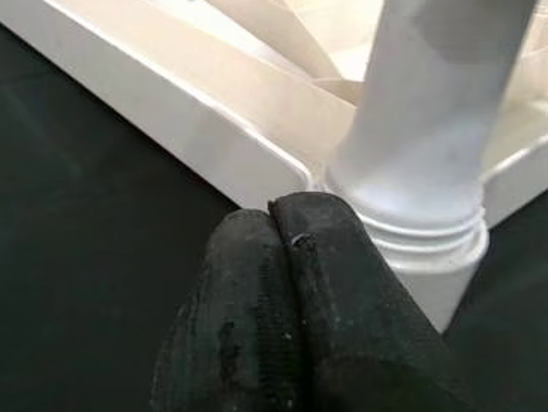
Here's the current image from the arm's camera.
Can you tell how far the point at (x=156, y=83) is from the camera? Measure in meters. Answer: approximately 0.23 meters
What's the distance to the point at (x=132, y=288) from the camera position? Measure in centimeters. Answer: approximately 20 centimeters
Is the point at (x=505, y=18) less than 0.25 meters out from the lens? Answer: yep
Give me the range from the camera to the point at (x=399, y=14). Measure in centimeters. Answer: approximately 14 centimeters
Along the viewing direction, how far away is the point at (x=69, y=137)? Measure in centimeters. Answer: approximately 27 centimeters
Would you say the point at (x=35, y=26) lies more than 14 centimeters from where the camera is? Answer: yep
